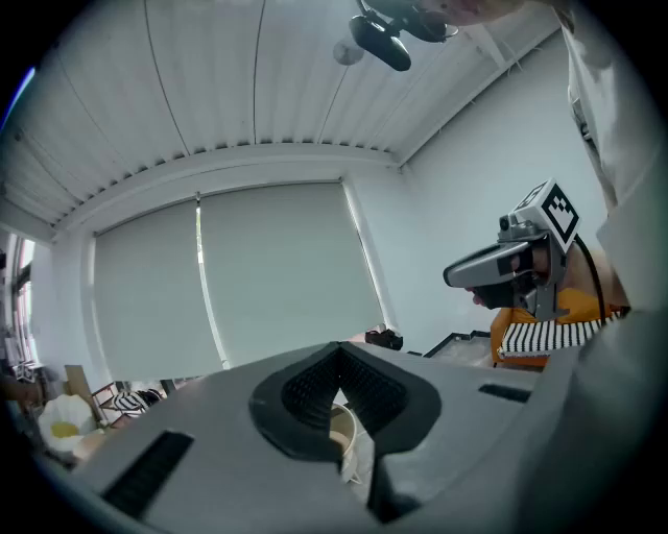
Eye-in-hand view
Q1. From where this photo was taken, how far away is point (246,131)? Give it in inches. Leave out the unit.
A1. 45.4

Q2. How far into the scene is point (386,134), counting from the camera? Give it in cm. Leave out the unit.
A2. 164.3

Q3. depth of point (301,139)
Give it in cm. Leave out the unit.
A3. 148.0

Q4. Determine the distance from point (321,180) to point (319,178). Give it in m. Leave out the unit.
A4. 0.037

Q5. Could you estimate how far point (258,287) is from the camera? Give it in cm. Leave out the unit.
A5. 141.0

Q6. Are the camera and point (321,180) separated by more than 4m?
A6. nope

